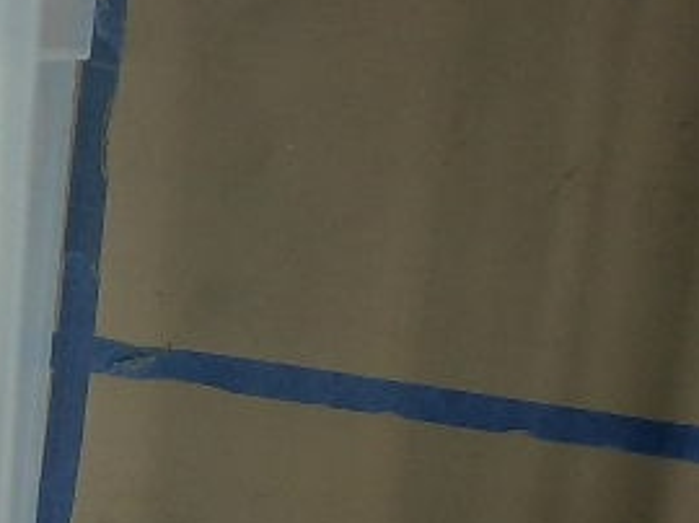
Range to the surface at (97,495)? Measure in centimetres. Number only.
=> 32.7
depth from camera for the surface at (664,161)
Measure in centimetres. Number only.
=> 31.2
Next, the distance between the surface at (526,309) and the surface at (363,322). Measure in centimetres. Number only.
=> 4.3
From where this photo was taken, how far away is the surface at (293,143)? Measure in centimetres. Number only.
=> 31.3
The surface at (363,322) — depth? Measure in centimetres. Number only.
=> 31.9
